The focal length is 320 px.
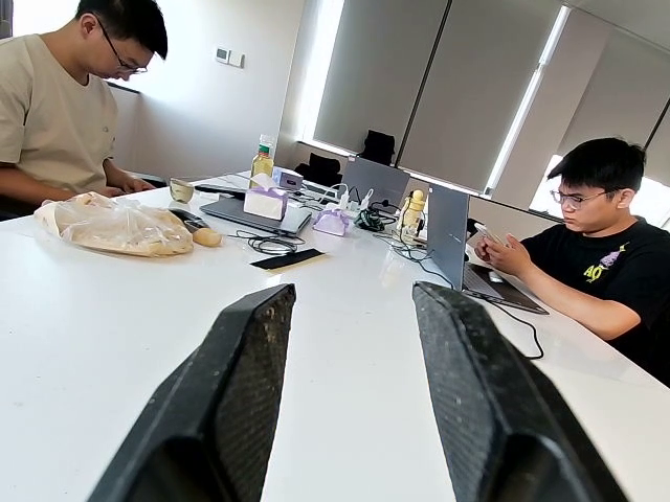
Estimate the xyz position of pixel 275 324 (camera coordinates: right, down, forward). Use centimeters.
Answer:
(-1.8, 1.4, 8.1)

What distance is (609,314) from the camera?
0.775m

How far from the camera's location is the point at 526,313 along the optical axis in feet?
2.501

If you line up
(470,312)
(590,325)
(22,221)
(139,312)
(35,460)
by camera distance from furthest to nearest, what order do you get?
(590,325)
(22,221)
(139,312)
(35,460)
(470,312)

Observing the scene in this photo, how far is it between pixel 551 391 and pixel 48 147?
3.857 ft

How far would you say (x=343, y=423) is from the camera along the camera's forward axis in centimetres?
28.9

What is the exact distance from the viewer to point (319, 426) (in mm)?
279

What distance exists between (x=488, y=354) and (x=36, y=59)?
117.9 cm

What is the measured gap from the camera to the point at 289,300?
0.094 m

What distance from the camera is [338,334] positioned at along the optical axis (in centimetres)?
42.9

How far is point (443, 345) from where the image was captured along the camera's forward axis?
0.241ft

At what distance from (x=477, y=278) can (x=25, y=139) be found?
1232mm

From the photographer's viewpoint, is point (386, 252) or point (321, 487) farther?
point (386, 252)

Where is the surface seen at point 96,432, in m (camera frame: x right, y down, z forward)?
(-0.172, 0.111, 0.219)

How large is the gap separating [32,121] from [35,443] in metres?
0.955

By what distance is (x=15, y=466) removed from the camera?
0.600 feet

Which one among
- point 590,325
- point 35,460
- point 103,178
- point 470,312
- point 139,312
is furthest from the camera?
point 103,178

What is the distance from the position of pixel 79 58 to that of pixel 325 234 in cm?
77.9

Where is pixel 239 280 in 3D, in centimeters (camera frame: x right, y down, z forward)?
(-16.4, 1.4, 49.1)

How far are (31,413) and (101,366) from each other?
5.8 cm

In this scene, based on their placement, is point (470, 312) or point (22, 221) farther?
point (22, 221)

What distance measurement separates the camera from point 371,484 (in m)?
0.242

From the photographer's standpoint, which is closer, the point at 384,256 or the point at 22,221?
the point at 22,221
